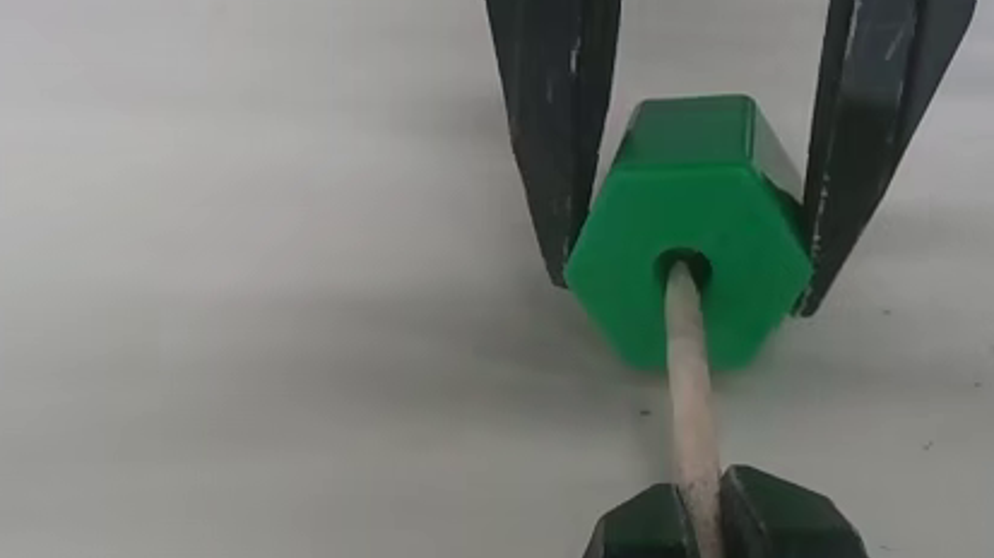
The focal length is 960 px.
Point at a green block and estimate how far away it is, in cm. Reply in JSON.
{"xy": [703, 181], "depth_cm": 10.7}
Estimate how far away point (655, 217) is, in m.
0.11
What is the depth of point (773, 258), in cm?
11.1
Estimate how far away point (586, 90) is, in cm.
11.5
